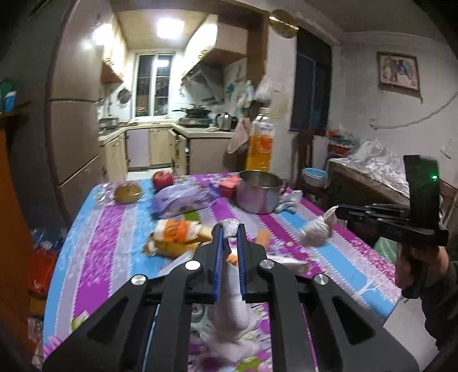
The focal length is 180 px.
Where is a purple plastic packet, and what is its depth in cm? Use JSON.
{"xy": [183, 200], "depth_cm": 44.1}
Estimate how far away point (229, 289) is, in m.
0.116
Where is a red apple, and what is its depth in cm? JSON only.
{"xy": [162, 178], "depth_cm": 52.9}
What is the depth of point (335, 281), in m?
0.275
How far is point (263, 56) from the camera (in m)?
1.195
